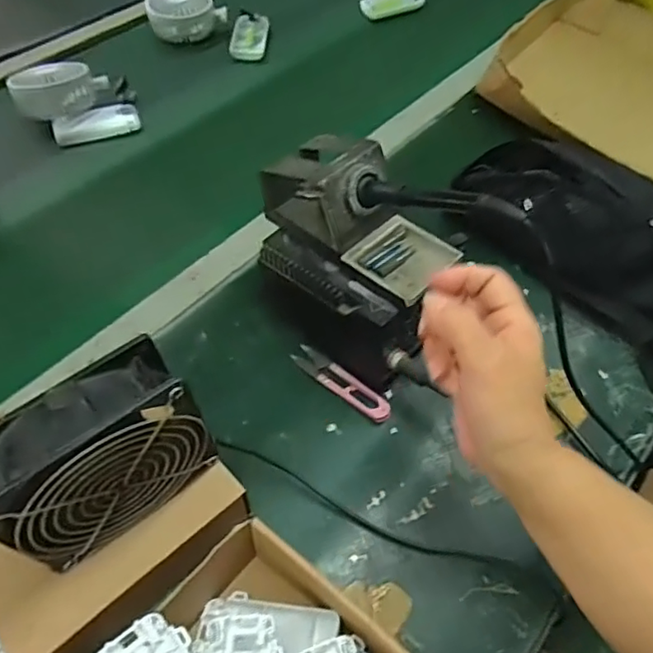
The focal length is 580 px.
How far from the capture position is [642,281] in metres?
0.541

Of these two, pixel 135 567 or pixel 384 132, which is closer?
pixel 135 567

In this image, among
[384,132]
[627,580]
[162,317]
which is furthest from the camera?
[384,132]

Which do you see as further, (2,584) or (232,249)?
(232,249)

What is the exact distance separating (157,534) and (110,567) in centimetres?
3.3

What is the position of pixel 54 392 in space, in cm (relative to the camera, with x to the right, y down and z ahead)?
(-14.1, 3.5, 31.2)

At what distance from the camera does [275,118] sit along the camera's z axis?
2.620ft

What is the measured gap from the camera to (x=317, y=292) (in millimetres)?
478

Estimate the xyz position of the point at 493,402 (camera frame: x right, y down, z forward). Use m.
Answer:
(0.097, 0.044, 0.328)

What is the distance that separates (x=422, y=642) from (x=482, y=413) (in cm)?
18.0

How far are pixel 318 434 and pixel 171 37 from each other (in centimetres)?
61.6

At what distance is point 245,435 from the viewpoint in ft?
1.579

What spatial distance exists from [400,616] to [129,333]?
0.326 meters

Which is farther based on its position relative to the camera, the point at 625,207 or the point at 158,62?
the point at 158,62

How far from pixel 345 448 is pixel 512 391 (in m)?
0.191

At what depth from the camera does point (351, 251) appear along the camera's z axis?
18.09 inches

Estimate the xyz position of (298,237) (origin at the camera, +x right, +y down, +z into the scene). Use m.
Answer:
(-0.022, -0.074, 0.490)

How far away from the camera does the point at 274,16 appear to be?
0.854 meters

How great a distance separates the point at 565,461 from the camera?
0.328 metres

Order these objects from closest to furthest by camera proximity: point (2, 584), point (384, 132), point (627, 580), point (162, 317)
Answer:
point (627, 580)
point (2, 584)
point (162, 317)
point (384, 132)

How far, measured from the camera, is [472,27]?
0.883 metres

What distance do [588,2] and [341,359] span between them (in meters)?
0.673

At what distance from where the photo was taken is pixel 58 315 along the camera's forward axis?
632 millimetres
